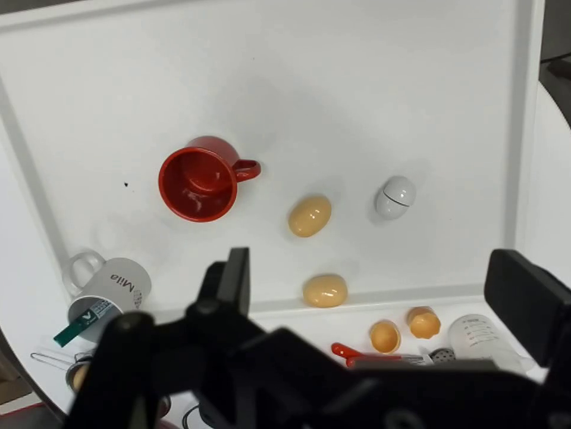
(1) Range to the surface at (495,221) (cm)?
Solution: 59.0 cm
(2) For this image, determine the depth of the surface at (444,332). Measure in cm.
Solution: 66.4 cm
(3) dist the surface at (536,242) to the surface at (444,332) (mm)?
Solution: 186 mm
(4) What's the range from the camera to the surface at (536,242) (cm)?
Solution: 59.8 cm
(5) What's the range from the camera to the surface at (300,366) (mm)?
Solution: 89 mm
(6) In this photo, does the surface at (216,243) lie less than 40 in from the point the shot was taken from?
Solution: Yes
